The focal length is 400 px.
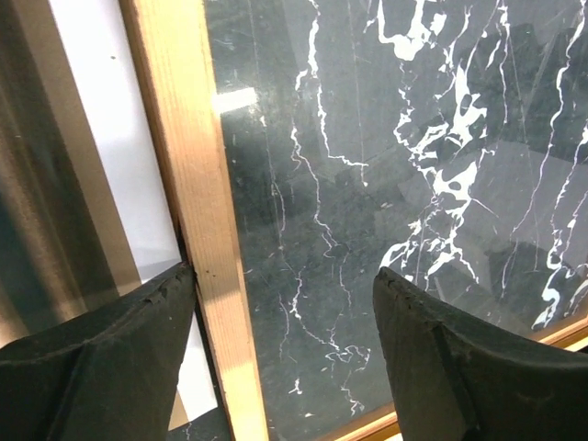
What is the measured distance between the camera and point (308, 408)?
0.26m

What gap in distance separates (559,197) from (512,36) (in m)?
0.12

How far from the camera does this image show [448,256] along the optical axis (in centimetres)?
23.3

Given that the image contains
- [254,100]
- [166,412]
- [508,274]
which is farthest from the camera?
[508,274]

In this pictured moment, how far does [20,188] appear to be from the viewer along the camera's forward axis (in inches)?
4.70

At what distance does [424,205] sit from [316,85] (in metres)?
0.09

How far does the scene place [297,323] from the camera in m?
0.21

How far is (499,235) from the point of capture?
0.24 meters

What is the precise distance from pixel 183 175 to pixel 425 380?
3.69 inches

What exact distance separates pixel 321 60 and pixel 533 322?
11.62 inches

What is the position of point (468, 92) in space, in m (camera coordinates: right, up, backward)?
(0.078, 0.057, -0.178)

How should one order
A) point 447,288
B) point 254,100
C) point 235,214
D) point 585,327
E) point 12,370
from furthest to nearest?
point 585,327 > point 447,288 > point 235,214 > point 254,100 > point 12,370

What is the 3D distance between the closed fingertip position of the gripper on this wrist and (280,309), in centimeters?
5.6

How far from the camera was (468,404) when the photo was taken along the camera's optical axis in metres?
0.07

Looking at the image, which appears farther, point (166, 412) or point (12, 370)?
point (166, 412)

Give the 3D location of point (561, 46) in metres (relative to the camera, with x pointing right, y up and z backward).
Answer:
(0.126, 0.082, -0.187)

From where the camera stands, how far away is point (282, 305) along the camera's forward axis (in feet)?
0.65

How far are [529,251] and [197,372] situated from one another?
0.22 meters

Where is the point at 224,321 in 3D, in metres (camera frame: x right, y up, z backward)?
(-0.030, -0.043, -0.168)

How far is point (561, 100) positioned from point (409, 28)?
11.0 centimetres

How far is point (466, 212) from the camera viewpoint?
8.62 inches

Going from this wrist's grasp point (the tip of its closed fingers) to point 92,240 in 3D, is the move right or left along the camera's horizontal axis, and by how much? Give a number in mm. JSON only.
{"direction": "left", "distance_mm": 66}

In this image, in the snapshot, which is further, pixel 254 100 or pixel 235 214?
pixel 235 214

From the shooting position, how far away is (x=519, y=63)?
18.1 cm

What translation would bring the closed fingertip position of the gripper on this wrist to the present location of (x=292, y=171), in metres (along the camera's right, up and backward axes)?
(0.003, 0.039, -0.013)

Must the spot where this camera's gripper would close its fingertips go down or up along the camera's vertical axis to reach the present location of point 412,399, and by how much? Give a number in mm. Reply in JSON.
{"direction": "down", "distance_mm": 29}
